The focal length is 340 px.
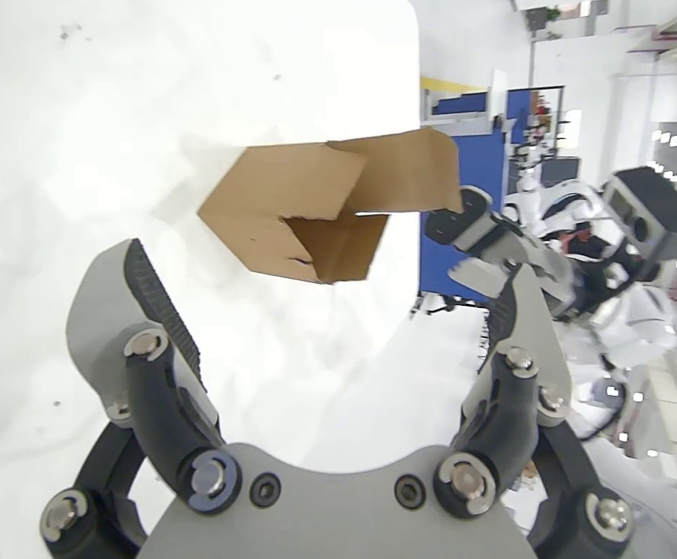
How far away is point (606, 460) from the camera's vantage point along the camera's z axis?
47.7cm

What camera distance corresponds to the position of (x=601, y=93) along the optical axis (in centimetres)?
532.2

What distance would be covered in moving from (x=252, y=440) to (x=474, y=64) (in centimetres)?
475.3

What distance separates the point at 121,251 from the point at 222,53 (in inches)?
8.93

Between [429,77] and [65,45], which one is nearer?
[65,45]

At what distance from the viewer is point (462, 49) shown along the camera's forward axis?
3.401 metres

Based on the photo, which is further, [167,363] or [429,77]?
[429,77]

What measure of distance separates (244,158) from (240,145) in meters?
0.015

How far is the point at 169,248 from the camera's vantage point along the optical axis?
0.791ft

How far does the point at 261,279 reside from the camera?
33.2 cm

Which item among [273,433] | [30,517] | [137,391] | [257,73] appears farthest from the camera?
[273,433]

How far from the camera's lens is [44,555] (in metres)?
0.196

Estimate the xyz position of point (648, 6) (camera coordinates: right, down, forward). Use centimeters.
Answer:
(489.8, -426.7, 459.6)

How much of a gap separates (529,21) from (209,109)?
7.388m

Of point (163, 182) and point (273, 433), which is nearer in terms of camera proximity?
point (163, 182)

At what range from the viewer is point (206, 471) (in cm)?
6.1

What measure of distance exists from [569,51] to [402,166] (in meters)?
7.431

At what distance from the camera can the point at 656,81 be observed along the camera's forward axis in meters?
4.948

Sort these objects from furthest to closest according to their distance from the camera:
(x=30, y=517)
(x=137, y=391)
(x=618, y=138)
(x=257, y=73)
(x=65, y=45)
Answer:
(x=618, y=138), (x=257, y=73), (x=30, y=517), (x=65, y=45), (x=137, y=391)

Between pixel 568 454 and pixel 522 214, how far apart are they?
255.1cm

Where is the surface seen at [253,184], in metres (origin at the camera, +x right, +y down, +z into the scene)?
(-0.064, -0.071, 0.250)

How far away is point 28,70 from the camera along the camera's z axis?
15.2cm

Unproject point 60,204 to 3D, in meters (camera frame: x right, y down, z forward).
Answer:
(-0.152, -0.040, 0.177)
